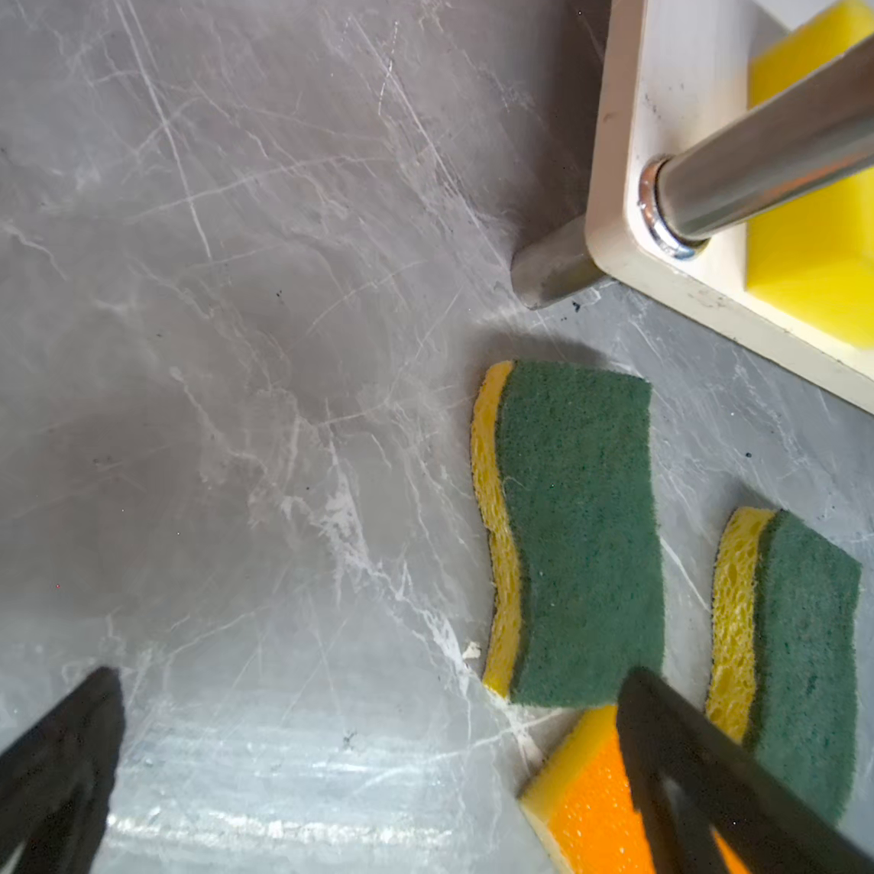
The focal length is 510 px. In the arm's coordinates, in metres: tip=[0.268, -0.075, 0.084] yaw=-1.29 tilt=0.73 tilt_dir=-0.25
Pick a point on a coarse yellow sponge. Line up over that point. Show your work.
Coarse yellow sponge: pixel (857, 254)
Spot straight below the gripper: (270, 615)
Error right in the picture ~ 0.140 m
Error up in the picture ~ 0.097 m
Picture right, in the arm's axes = (cos(yaw), sin(yaw)) = (cos(-1.29), sin(-1.29)) = (0.277, -0.961)
Picture up, in the arm's axes = (-sin(yaw), cos(yaw)) = (0.961, 0.277)
Move = error right * picture right + error up * picture up = 0.140 * (0.277, -0.961) + 0.097 * (0.961, 0.277) = (0.132, -0.108) m
Target = tip + move = (0.268, -0.075) + (0.132, -0.108) = (0.400, -0.183) m
Length of the move = sqrt(0.132**2 + (-0.108)**2) = 0.171 m
Already lined up (within 0.02 m)? 0.171 >= 0.02, so no
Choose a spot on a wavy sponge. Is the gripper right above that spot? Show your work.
Wavy sponge: pixel (561, 420)
Spot straight below the gripper: (270, 615)
Error right in the picture ~ 0.099 m
Error up in the picture ~ 0.060 m
Picture right, in the arm's axes = (cos(yaw), sin(yaw)) = (cos(-1.29), sin(-1.29)) = (0.277, -0.961)
Picture up, in the arm's axes = (-sin(yaw), cos(yaw)) = (0.961, 0.277)
Move = error right * picture right + error up * picture up = 0.099 * (0.277, -0.961) + 0.060 * (0.961, 0.277) = (0.085, -0.079) m
Target = tip + move = (0.268, -0.075) + (0.085, -0.079) = (0.353, -0.154) m
Length of the move = sqrt(0.085**2 + (-0.079)**2) = 0.116 m
Lined up (within 0.02 m)? 0.116 >= 0.02, so no
